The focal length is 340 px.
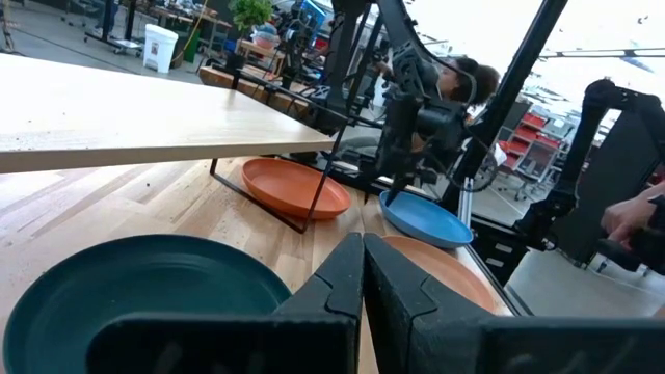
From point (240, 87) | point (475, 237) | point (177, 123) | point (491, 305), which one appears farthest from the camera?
point (240, 87)

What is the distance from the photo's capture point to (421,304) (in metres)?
0.062

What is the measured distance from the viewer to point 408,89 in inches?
22.46

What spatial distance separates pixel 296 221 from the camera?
52.3 centimetres

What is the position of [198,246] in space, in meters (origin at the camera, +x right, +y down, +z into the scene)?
(-0.132, 0.056, 0.327)

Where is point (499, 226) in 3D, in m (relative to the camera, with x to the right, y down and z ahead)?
(0.409, 0.093, 0.832)

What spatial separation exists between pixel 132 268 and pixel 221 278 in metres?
0.078

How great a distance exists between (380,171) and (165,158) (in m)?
0.410

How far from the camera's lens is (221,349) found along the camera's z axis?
3.4 centimetres

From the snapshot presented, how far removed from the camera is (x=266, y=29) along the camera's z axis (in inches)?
80.61

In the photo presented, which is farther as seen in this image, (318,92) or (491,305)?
(318,92)

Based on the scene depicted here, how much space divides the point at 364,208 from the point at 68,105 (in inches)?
20.38

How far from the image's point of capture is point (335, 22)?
0.693 meters

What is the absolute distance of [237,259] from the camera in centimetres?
33.7

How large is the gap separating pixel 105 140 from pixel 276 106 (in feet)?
5.086

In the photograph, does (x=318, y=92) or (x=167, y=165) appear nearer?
(x=167, y=165)

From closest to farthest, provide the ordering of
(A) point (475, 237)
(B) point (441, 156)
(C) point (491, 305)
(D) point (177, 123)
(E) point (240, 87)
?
(D) point (177, 123) < (C) point (491, 305) < (B) point (441, 156) < (A) point (475, 237) < (E) point (240, 87)

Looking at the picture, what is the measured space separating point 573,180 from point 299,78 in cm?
145.4

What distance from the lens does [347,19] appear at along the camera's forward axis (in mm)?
675

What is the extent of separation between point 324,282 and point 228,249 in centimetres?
28.9

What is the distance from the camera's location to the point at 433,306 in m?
0.061

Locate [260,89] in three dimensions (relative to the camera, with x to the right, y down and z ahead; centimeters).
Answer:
(-37.2, -50.0, 168.3)

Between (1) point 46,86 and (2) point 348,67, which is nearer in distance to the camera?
(1) point 46,86
